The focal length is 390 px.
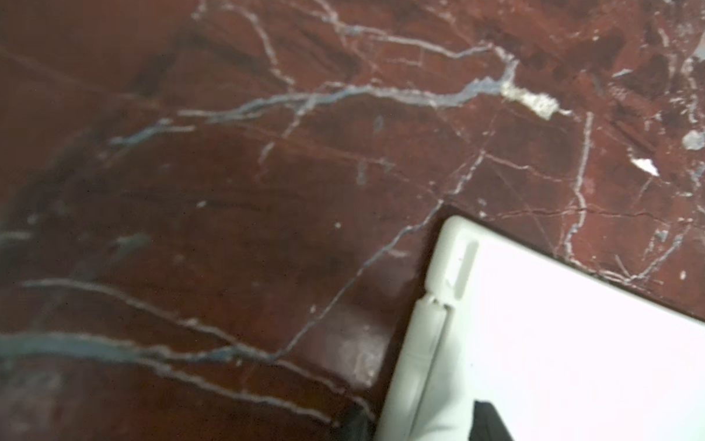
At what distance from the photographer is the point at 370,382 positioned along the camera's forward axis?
101 millimetres

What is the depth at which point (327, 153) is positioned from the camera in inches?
3.51

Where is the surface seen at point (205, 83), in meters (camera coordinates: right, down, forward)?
(-0.028, -0.025, 0.081)

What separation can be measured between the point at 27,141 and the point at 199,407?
2.21 inches

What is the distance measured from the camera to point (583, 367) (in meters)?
0.12

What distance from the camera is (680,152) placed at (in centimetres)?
12.2

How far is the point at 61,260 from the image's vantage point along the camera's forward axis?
8.0 cm

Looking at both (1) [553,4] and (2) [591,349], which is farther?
(2) [591,349]

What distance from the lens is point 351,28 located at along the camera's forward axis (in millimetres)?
86

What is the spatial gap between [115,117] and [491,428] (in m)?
0.09

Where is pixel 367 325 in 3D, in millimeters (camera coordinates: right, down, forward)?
(5, 24, 98)

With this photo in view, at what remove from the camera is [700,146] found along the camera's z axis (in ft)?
0.41

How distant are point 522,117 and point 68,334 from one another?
0.11m

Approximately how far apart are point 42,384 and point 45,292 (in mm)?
16

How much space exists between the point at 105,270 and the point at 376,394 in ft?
0.21

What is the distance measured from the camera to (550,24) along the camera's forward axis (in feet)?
0.33

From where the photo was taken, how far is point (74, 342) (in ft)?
0.27

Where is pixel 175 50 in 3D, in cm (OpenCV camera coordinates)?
(-3.2, -3.0, 7.9)

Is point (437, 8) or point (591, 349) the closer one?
point (437, 8)

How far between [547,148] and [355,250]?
6.2cm

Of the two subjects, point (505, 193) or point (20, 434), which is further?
point (505, 193)
